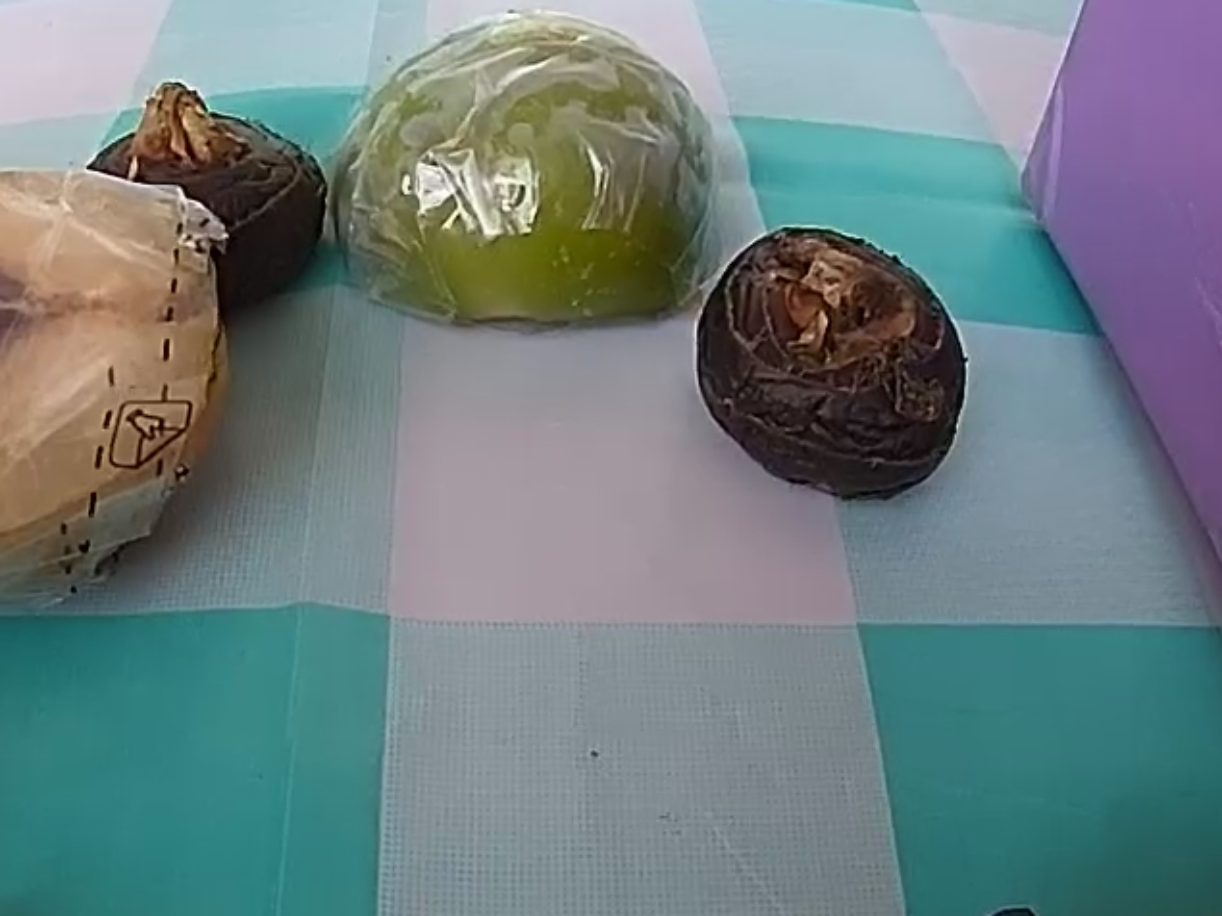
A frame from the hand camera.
To slide the dark round fruit at column 836, row 368 horizontally in the image until it touches the green fruit at column 526, row 170, which way does the dark round fruit at column 836, row 368 move, right or left?
Answer: left
A point further along the ray from the green fruit at column 526, row 170 past the dark round fruit at column 836, row 368 lies on which side of the dark round fruit at column 836, row 368, right or left?
Answer: right
